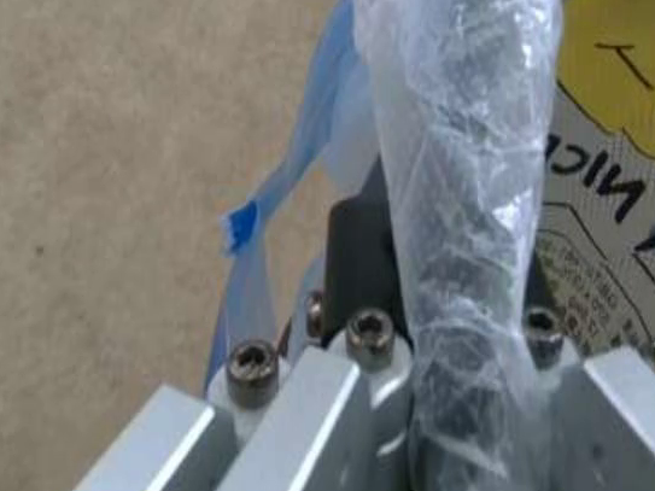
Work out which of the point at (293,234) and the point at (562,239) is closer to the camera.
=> point at (562,239)
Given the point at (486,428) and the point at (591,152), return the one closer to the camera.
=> point at (486,428)
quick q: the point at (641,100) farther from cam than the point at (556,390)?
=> yes
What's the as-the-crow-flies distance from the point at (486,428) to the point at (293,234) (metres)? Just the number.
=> 0.417
